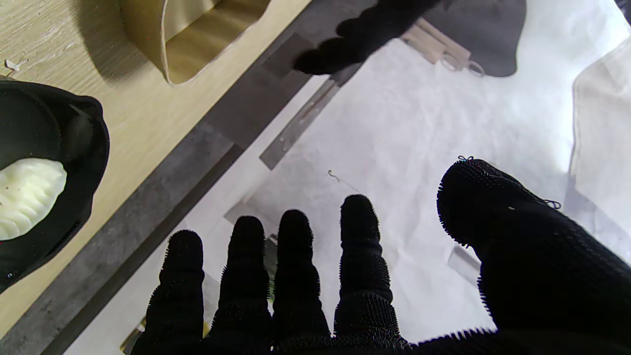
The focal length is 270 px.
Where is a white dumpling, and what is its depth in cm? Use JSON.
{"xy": [26, 195], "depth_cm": 18.7}
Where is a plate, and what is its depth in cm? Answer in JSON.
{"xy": [84, 142], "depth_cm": 20.7}
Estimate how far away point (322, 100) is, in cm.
54.6
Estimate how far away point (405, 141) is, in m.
0.571
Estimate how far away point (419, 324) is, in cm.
47.8
